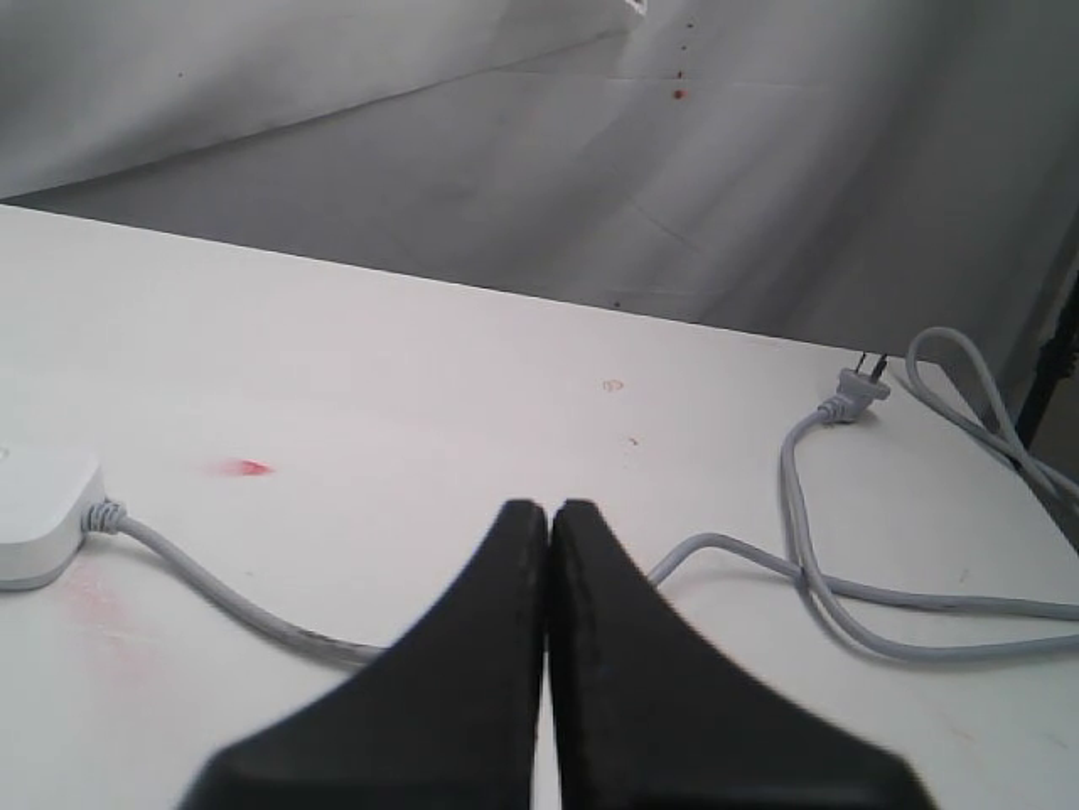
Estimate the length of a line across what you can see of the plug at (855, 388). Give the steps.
Actual span ≈ 3.6 cm
Edge pixels: (841, 369), (869, 408)
Span in the image = √((869 - 841)² + (408 - 369)²) = 48 px
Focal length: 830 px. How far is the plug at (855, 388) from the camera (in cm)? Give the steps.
Distance = focal length · actual span / span in the image = 830 · 3.6 / 48 = 62.2 cm
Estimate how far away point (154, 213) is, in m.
0.97
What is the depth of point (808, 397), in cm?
62.9
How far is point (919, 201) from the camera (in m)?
1.00
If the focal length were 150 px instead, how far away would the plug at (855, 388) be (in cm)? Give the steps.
Distance = focal length · actual span / span in the image = 150 · 3.6 / 48 = 11.2 cm
